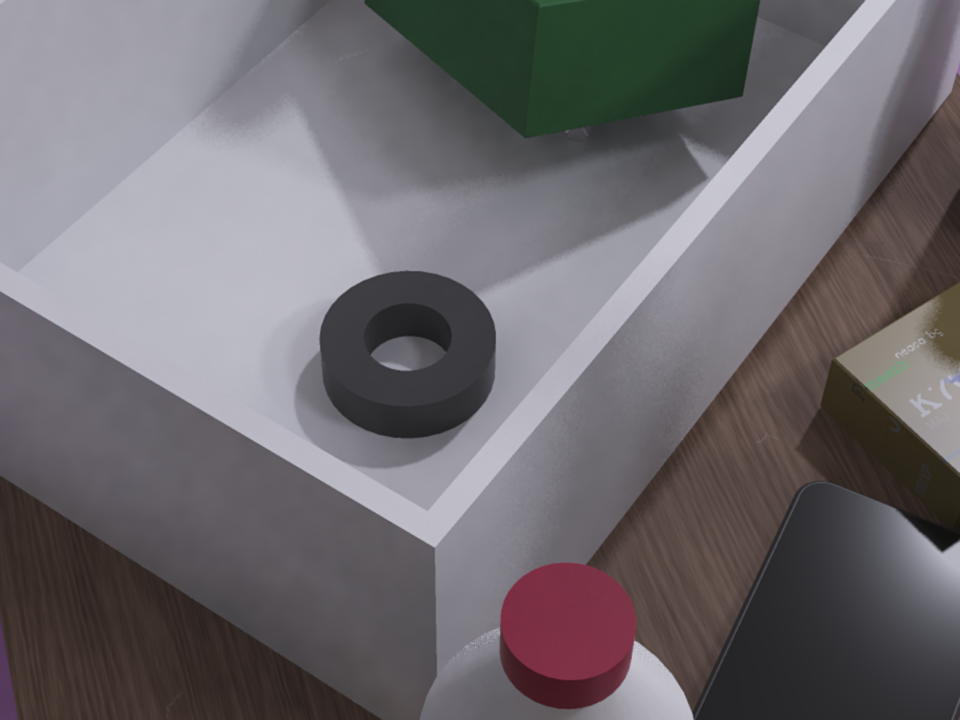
Compute the depth of pixel <189, 512> in camera coordinates. Measure in millimeters. Just the number.
565

farther from camera: pixel <710, 372> or pixel <170, 413>?
pixel <710, 372>

I need the actual distance from pixel <905, 39> to pixel <905, 65>, not the on-screen one. Measure in millimeters. Just the number.
20

Find out if pixel <905, 65> is farther than 390 mm from the camera
yes

